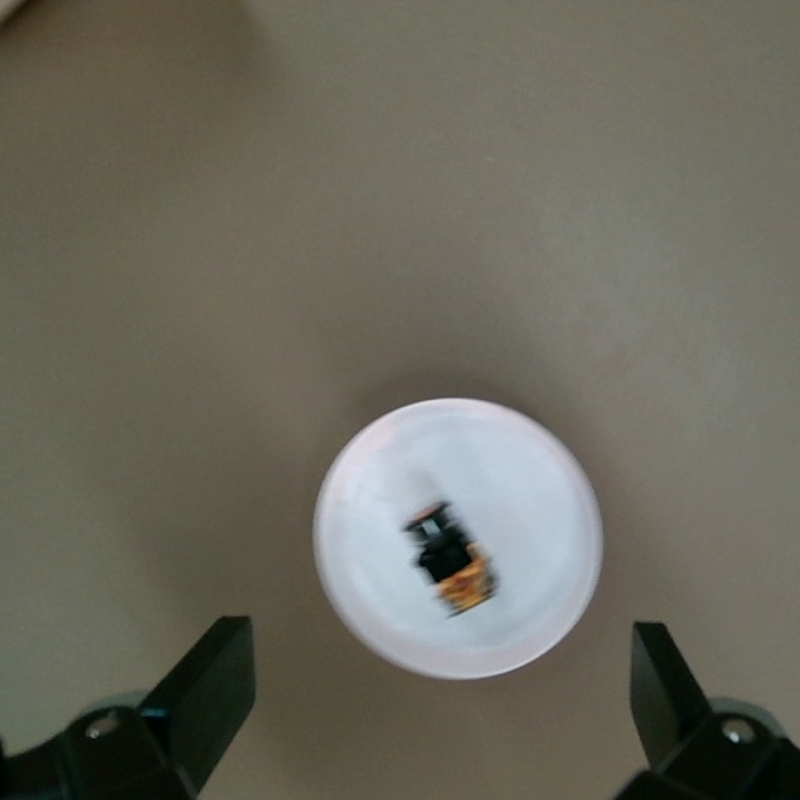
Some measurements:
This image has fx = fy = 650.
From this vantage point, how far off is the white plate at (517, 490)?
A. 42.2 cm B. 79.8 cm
A
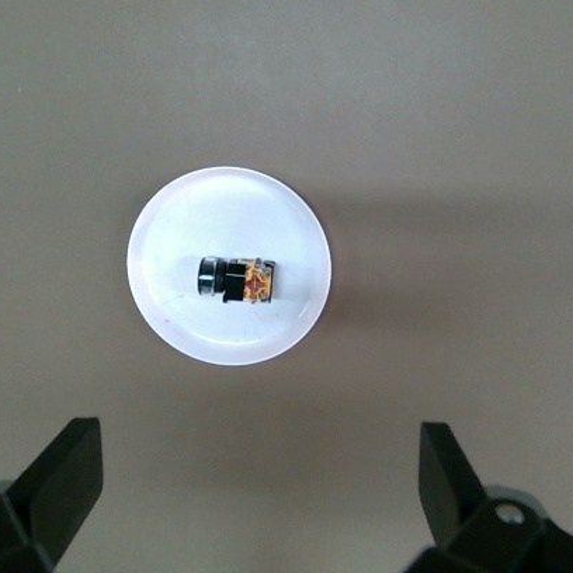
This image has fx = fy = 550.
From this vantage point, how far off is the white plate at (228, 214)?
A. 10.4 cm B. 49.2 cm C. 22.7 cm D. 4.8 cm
B
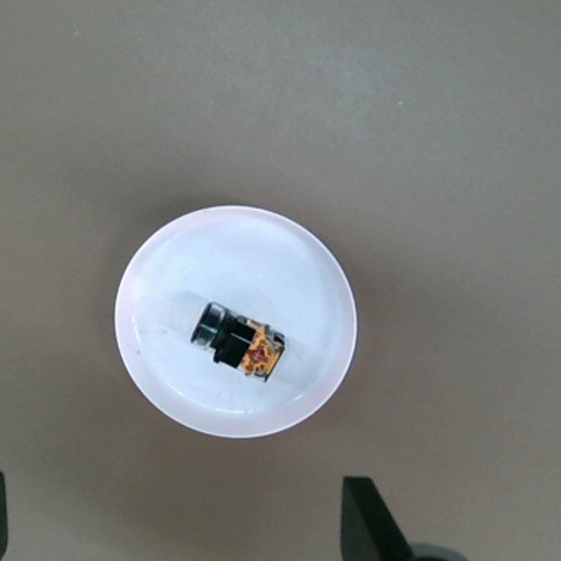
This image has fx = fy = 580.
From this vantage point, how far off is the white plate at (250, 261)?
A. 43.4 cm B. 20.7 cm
A
